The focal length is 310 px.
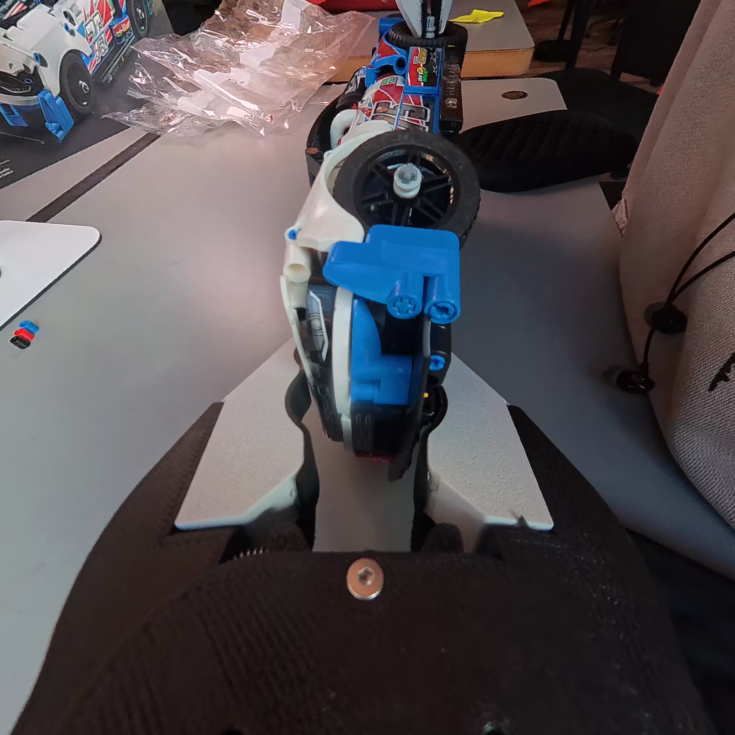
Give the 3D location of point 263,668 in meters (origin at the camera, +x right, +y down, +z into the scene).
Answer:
(-0.014, 0.040, 0.041)

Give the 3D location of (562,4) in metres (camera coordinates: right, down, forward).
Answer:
(2.127, -3.968, 3.370)

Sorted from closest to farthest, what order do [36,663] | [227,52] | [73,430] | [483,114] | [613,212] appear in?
[36,663]
[73,430]
[613,212]
[483,114]
[227,52]

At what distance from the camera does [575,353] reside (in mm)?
198

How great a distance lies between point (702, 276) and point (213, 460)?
23.8cm

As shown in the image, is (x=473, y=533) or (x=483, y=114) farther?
(x=483, y=114)

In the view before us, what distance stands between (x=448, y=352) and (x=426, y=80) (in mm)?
148

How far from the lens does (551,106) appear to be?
1.386 ft

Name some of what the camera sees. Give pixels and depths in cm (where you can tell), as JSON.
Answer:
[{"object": "printed box", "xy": [59, 59], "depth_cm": 40.6}, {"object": "white board", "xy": [40, 254], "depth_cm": 30.0}, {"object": "black wheel", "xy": [409, 187], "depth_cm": 8.3}, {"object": "empty clear plastic bag", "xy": [238, 75]}, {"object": "grey table", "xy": [179, 222], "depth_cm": 32.4}, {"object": "lego car", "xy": [381, 278], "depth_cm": 7.4}]

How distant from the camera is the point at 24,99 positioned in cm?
39.1

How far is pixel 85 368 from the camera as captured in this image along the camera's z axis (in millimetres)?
219

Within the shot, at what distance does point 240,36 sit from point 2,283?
1.658ft

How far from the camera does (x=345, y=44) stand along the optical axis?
47.7 centimetres

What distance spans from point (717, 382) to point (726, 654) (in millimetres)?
99

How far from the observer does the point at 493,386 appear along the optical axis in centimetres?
18.9

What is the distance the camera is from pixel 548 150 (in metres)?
0.312

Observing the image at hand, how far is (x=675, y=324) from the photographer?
6.42 inches

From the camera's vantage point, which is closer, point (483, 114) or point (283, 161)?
point (283, 161)
